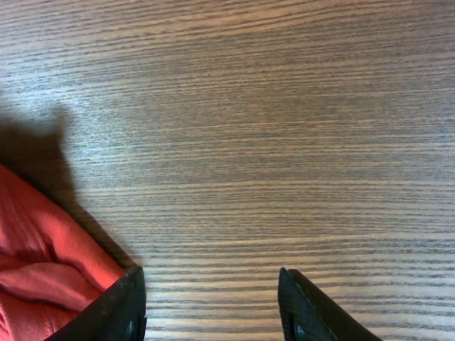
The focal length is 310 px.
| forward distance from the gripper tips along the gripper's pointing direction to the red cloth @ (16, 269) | 65 millimetres |
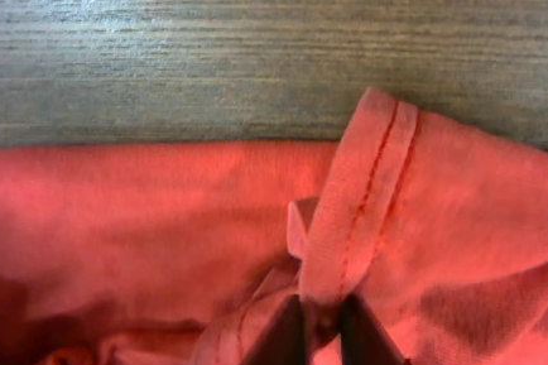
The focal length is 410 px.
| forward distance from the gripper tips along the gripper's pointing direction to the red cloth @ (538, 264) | 15 millimetres |
